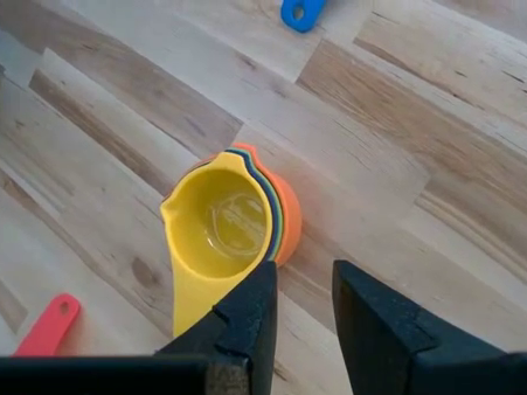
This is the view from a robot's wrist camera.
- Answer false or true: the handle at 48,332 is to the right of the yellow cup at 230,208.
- false
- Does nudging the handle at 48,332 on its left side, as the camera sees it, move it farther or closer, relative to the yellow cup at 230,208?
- closer
